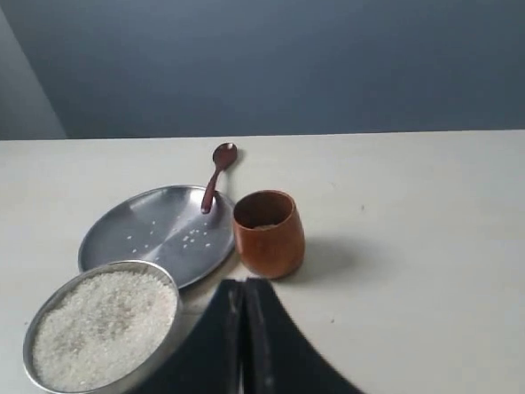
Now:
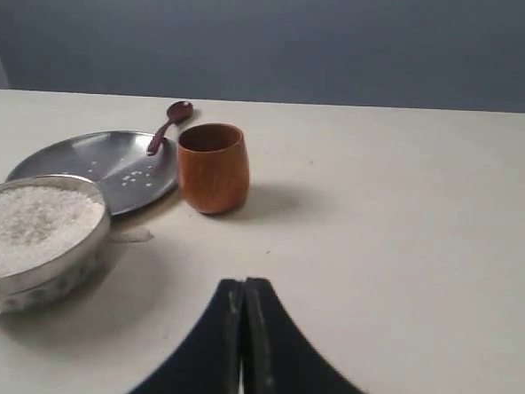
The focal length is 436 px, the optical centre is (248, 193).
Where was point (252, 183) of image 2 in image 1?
[306, 240]
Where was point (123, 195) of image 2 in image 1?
[187, 260]
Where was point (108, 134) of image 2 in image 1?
[162, 190]
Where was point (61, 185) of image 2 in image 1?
[132, 268]
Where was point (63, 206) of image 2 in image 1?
[137, 292]
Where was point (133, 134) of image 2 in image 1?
[186, 188]
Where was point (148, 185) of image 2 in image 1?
[207, 245]
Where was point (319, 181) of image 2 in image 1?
[373, 231]
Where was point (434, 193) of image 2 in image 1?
[493, 240]
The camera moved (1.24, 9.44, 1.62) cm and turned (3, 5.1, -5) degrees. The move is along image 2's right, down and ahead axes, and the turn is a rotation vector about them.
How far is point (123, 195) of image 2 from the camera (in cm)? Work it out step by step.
In image 1: (187, 260)
Lens distortion: small
Without the rotation = (187, 260) rotated by (-3, -5.1, 5) degrees = (139, 277)
Shift in y = 277 − 195 = 82 px
Pixels from centre = 277 − 193 = 84 px
Depth = (focal length × move down − pixels from centre × move ahead) ÷ shift = (436 × 9.44 − 84 × 1.62) ÷ 82 = (4115.84 − 136.08) ÷ 82 = 3979.76 ÷ 82 = 48.5 cm
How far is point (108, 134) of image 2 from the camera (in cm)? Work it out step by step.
In image 1: (162, 190)
Lens distortion: small
Without the rotation = (162, 190) rotated by (-3, -5.1, 5) degrees = (120, 204)
Shift in y = 204 − 134 = 70 px
Pixels from centre = 204 − 193 = 11 px
Depth = (focal length × move down − pixels from centre × move ahead) ÷ shift = (436 × 9.44 − 11 × 1.62) ÷ 70 = (4115.84 − 17.82) ÷ 70 = 4098.02 ÷ 70 = 58.5 cm
